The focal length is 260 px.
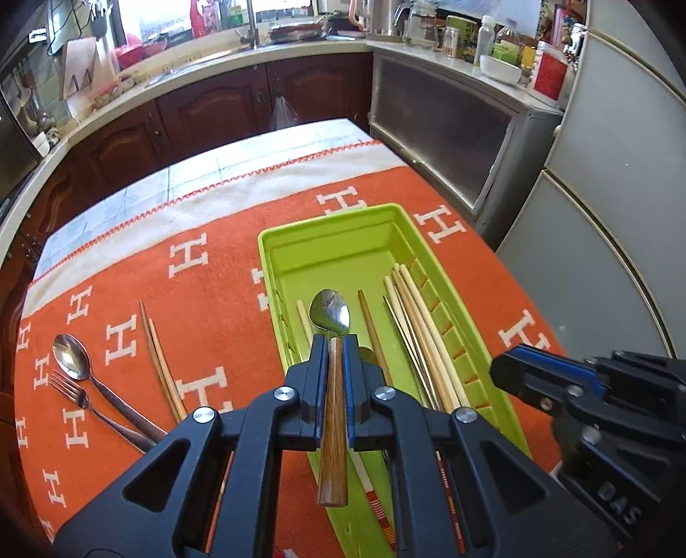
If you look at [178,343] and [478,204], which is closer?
[178,343]

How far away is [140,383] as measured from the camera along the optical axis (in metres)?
0.188

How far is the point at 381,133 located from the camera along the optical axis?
1.053 meters

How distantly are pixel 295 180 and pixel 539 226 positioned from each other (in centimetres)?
59.4

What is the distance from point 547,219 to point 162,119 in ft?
4.144

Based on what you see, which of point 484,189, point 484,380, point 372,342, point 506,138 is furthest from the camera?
point 484,189

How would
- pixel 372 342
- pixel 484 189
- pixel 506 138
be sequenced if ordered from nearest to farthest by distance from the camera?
pixel 372 342 → pixel 506 138 → pixel 484 189

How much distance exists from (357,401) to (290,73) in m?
1.085

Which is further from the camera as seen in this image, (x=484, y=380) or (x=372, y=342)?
(x=372, y=342)

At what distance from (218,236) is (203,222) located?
0.127 ft

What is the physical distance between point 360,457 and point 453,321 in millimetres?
128

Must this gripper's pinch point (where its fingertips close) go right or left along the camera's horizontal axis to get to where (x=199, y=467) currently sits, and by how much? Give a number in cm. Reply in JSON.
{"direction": "left", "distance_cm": 3.4}

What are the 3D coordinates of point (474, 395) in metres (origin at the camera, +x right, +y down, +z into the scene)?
(0.108, 0.097, 0.170)

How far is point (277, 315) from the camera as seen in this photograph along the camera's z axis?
7.05 inches

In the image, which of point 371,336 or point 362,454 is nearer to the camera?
point 362,454

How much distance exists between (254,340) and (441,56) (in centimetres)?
106.7

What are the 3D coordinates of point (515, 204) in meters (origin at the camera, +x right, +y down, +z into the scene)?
(0.527, -0.197, 0.635)

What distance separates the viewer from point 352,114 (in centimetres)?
102.3

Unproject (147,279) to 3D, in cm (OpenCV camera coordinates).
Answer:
(-22.6, 1.0, 25.9)

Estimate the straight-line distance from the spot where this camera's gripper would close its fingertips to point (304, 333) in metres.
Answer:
0.097

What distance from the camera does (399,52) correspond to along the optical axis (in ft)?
2.237

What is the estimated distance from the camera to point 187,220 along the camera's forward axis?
12.37 inches

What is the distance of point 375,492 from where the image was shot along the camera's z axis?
5.76 inches

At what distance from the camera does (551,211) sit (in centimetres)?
47.1

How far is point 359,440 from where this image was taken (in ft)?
0.222

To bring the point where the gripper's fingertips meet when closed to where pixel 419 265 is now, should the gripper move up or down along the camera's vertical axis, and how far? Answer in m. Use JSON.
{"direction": "up", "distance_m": 0.040}

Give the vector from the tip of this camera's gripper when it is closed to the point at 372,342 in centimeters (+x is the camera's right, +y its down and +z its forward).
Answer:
(3.0, 2.4, 8.3)
